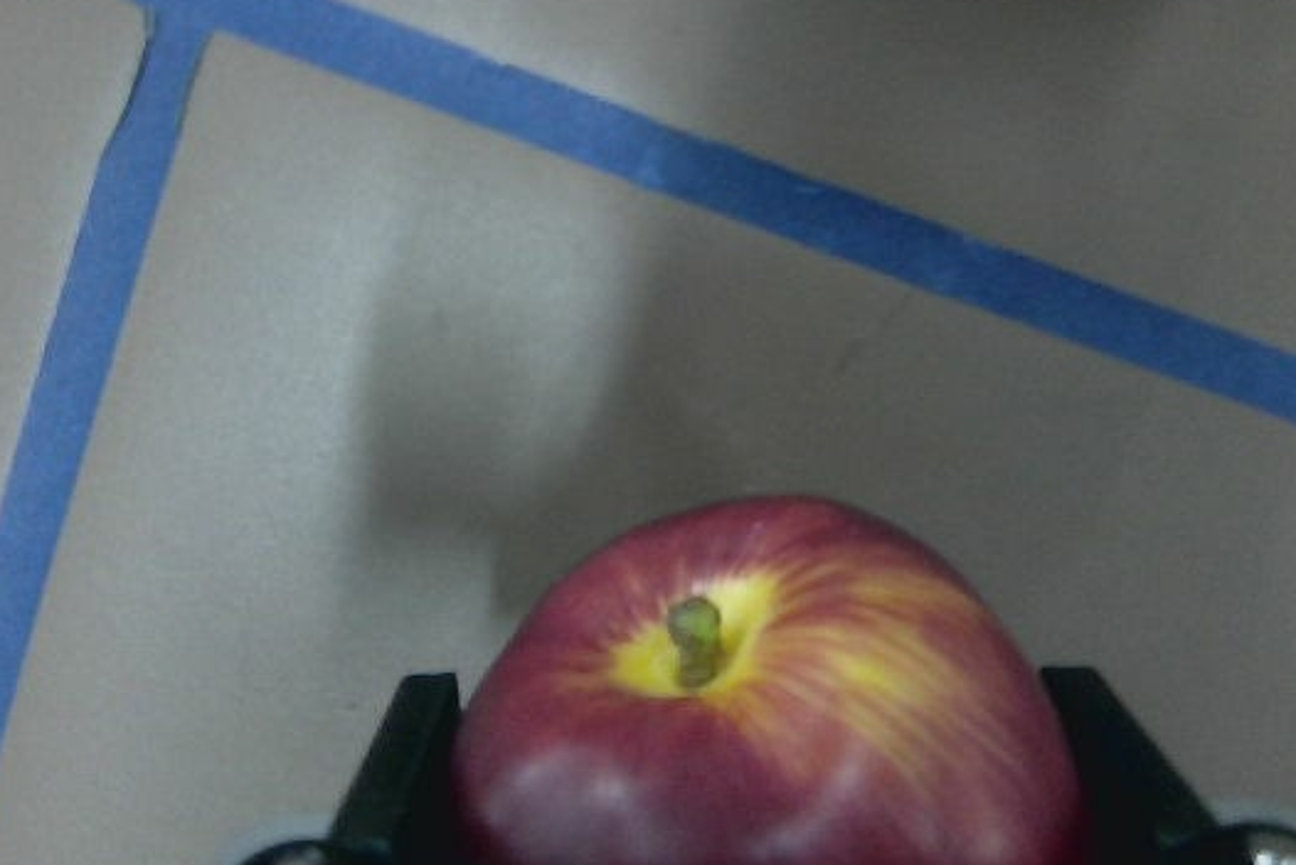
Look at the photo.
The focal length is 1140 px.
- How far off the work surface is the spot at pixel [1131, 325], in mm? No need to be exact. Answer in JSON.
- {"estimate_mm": 0}
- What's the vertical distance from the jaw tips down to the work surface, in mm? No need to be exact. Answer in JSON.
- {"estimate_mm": 19}
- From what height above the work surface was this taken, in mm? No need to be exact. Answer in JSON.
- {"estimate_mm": 167}
